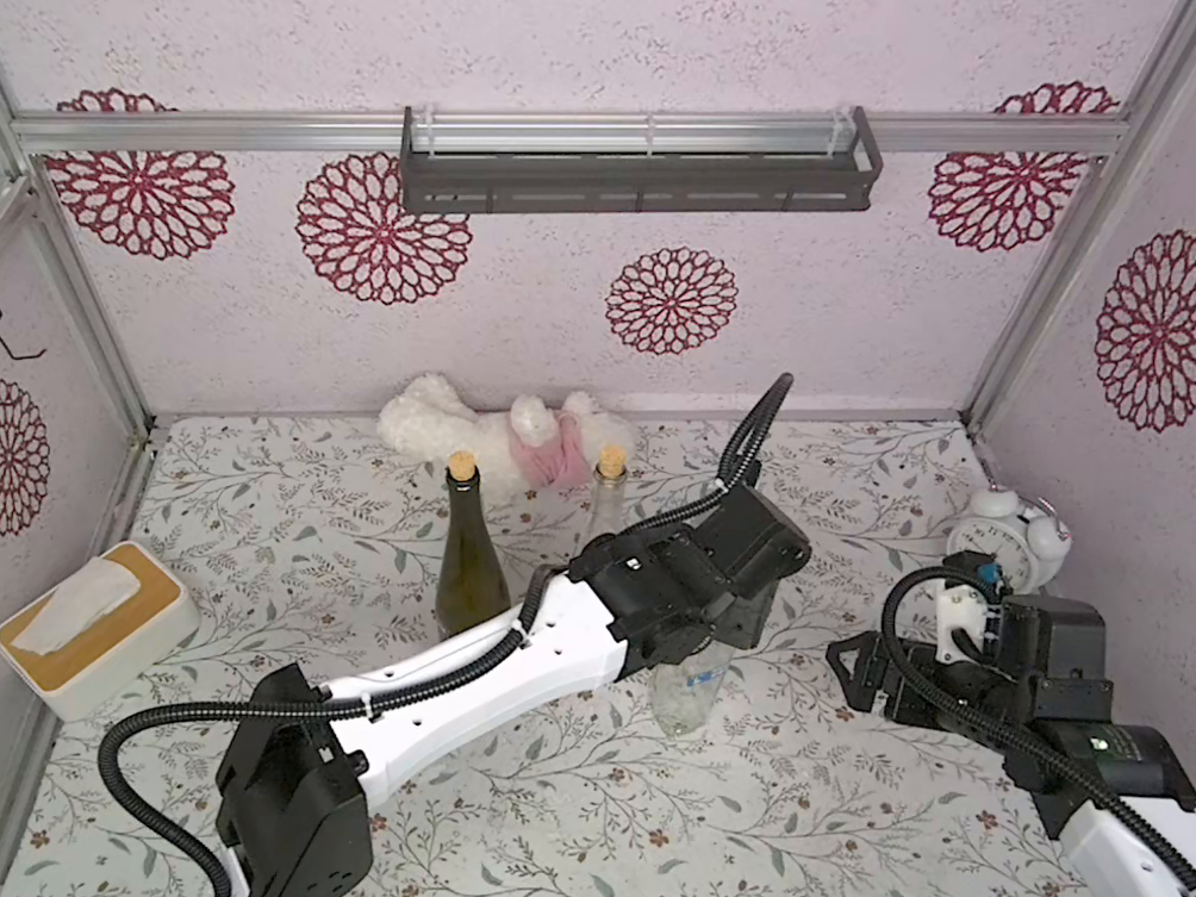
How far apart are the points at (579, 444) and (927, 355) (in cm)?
52.6
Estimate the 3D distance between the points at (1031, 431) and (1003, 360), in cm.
10.4
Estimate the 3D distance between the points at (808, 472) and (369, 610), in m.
0.60
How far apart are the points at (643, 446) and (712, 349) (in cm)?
16.2
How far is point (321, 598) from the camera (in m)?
1.05
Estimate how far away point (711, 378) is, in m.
1.25
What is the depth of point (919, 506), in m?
1.15
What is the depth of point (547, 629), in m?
0.53
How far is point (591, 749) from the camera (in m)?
0.93
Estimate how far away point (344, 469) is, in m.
1.19
